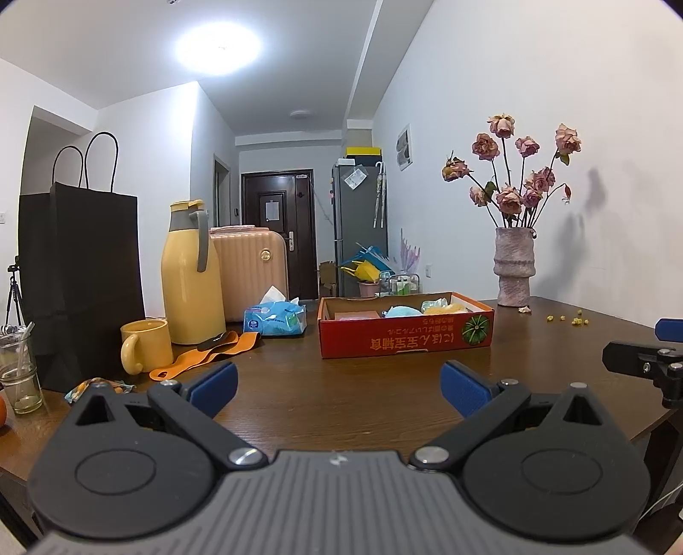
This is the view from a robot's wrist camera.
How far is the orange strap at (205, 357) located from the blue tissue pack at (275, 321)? 7.3 inches
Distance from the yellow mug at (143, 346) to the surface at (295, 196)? 186.9 inches
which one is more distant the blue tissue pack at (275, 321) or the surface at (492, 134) the surface at (492, 134)
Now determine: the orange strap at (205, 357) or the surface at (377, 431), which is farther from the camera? the orange strap at (205, 357)
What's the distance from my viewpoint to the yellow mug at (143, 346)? 18.1 inches
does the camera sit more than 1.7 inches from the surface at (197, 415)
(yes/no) yes
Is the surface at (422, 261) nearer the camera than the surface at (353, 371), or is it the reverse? the surface at (353, 371)
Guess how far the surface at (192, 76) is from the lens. 95.8 inches
